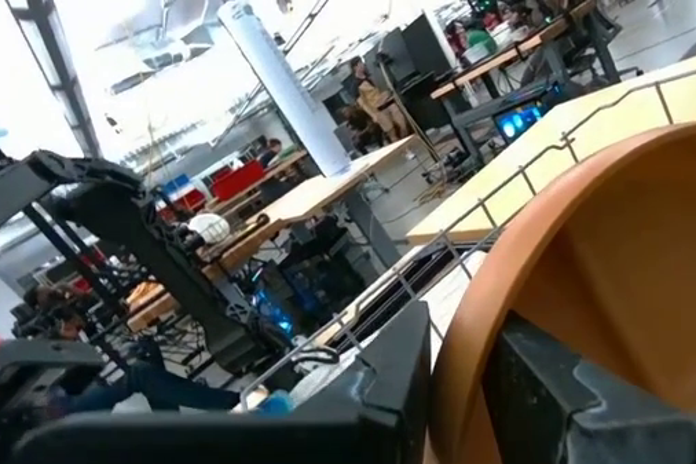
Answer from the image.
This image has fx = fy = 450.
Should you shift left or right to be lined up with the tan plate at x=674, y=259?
Should be right.
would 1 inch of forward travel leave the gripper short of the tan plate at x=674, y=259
Yes.
